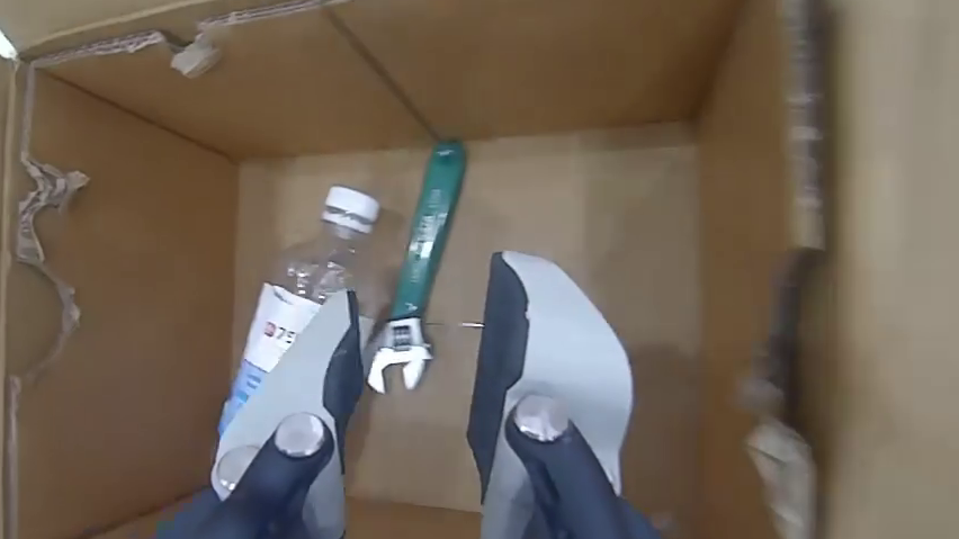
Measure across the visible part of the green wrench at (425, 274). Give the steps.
Physical size ≈ 13.4 cm
Edges: (400, 365), (462, 144)
Size in pixels = √((462 - 400)² + (365 - 144)²) = 230 px
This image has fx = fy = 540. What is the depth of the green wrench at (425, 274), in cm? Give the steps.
Depth = focal length × physical size / size in pixels = 540 × 13.4 / 230 = 31.5 cm
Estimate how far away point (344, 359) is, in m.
0.109
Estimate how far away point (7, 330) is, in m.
0.231
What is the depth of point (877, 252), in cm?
12.7
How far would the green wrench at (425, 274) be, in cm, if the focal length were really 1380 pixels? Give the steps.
Depth = focal length × physical size / size in pixels = 1380 × 13.4 / 230 = 80.4 cm
